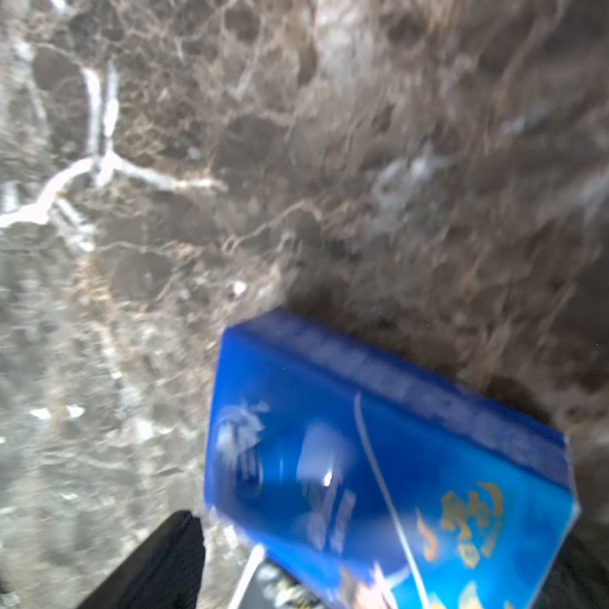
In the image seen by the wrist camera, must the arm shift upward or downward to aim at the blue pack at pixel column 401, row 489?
Up

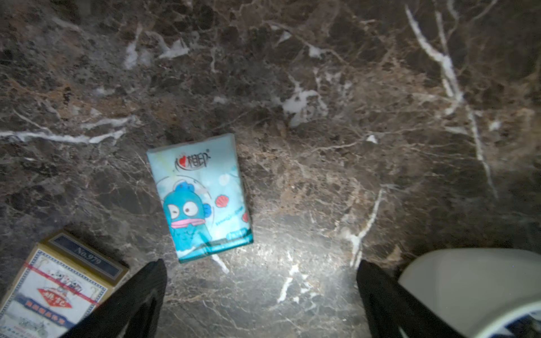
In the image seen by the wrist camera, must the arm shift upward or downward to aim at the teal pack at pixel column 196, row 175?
Up

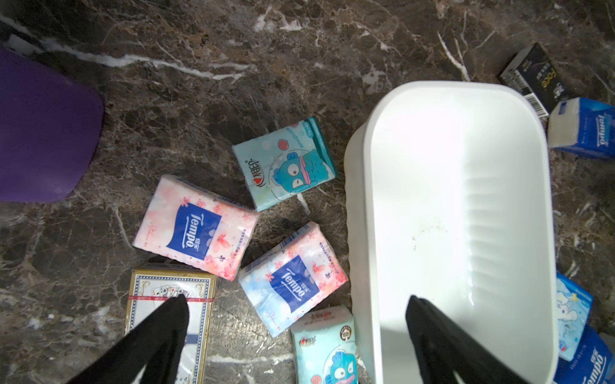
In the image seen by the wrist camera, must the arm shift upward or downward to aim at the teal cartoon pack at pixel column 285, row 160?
Up

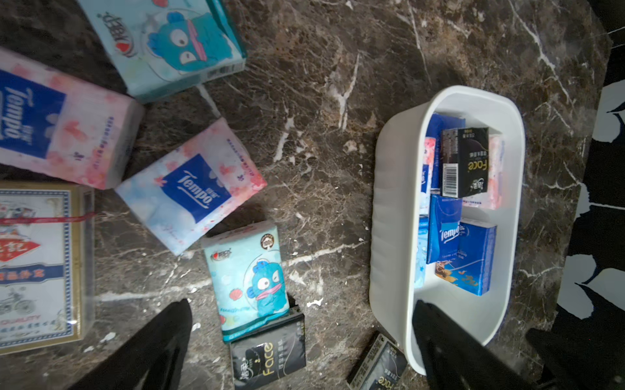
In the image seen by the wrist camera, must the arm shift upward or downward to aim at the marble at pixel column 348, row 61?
Up

